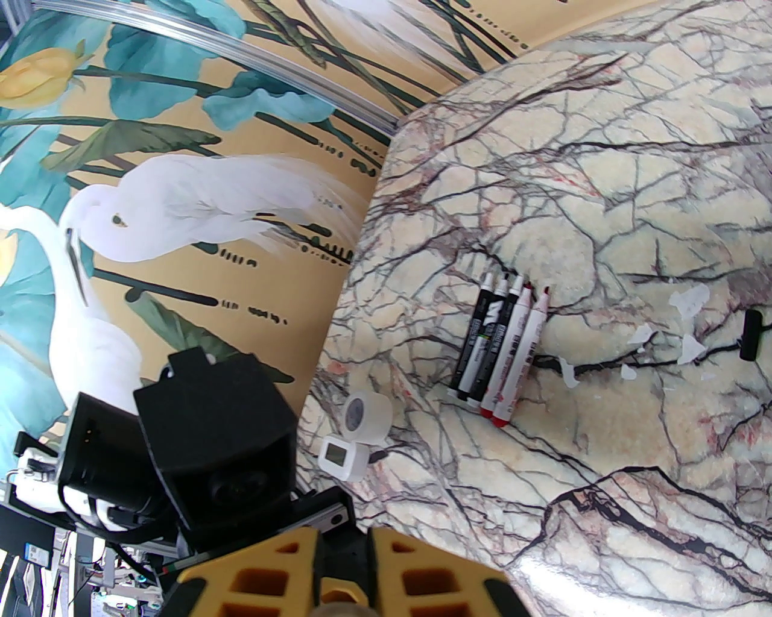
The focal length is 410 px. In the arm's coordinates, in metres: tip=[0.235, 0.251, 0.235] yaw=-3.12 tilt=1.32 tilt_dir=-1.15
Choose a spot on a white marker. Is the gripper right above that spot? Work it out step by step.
White marker: pixel (508, 399)
Going straight down, the gripper lands at: (642, 494)
Gap right in the image ≈ -0.098 m
Gap up in the image ≈ 0.116 m
Image right, in the arm's axes = (cos(yaw), sin(yaw)) = (cos(-3.12), sin(-3.12)) = (-1.000, -0.022)
Image up, in the arm's axes = (-sin(yaw), cos(yaw)) = (0.022, -1.000)
Move = gap right × image right + gap up × image up = -0.098 × (-1.000, -0.022) + 0.116 × (0.022, -1.000) = (0.101, -0.114) m
Target = tip + move = (0.235, 0.251) + (0.101, -0.114) = (0.336, 0.137) m
Length of the move = √(0.101² + (-0.114)²) = 0.152 m
Lined up (within 0.02 m)? 0.152 ≥ 0.02, so no
